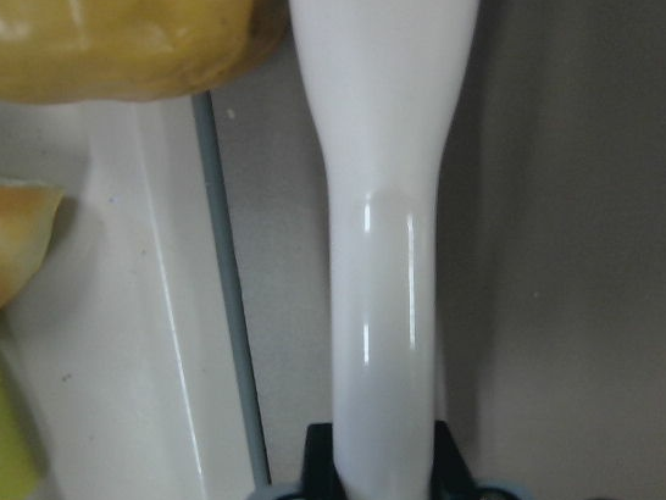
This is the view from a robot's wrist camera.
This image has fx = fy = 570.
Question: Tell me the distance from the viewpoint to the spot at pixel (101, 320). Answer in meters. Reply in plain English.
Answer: 0.180 metres.

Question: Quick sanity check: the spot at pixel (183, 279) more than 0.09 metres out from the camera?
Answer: yep

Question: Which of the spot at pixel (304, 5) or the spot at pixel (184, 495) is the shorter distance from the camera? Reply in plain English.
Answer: The spot at pixel (304, 5), by the look of it.

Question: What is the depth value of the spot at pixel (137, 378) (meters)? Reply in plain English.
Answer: About 0.183 metres from the camera.

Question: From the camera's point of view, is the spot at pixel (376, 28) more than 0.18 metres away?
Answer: nope

